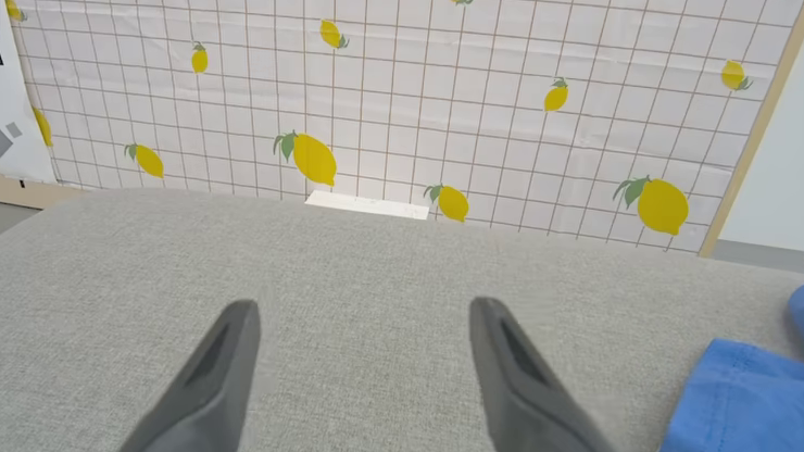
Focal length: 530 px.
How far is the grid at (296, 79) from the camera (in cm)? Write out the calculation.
Actual size ≈ 126.0 cm
Endpoints: (27, 79), (770, 79)
Size in the image = 770 - 27 = 743 px
Distance = focal length × actual size / size in the image = 530 × 126.0 / 743 = 89.9 cm
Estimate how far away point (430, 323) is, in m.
0.30
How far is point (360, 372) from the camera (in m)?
0.27
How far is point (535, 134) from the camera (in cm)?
85.2
